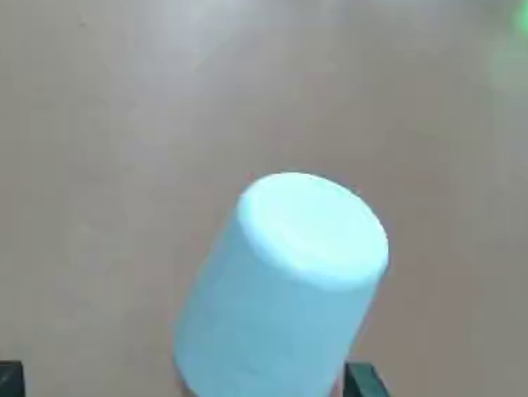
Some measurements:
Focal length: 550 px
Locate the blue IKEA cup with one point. (x=284, y=298)
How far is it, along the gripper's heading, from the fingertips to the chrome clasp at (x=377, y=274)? chrome clasp not visible
